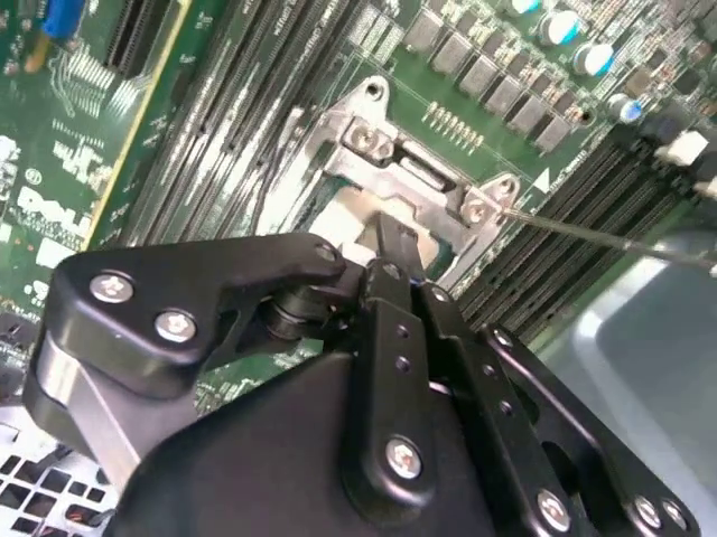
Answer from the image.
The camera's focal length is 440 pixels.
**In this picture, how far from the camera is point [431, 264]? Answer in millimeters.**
166 mm

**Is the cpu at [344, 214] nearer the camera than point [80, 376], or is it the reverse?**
Point [80, 376]

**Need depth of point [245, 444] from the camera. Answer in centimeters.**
6 cm

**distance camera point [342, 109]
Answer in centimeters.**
14 cm

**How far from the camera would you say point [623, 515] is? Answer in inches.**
3 in

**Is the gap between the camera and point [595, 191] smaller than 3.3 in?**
No

